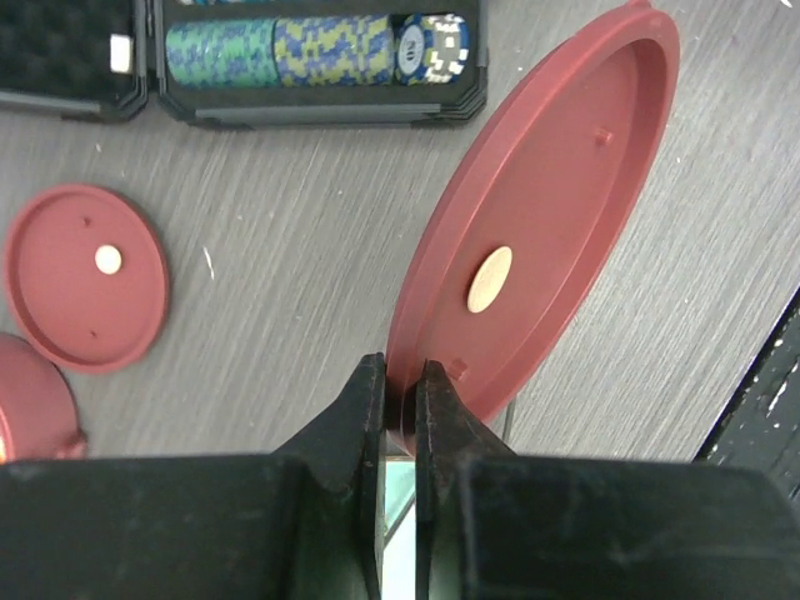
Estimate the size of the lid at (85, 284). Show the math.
Actual size ≈ 14.3 cm
Edge pixels: (85, 185), (85, 371)
Size in pixels = 371 − 185 = 186 px
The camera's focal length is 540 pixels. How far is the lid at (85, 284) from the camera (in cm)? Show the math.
Distance from the camera = focal length × actual size ÷ size in pixels = 540 × 14.3 ÷ 186 = 41.5 cm
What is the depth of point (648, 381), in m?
0.370
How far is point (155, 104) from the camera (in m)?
0.399
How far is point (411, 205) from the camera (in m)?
0.380
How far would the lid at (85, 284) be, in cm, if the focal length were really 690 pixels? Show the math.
Distance from the camera = focal length × actual size ÷ size in pixels = 690 × 14.3 ÷ 186 = 53.0 cm
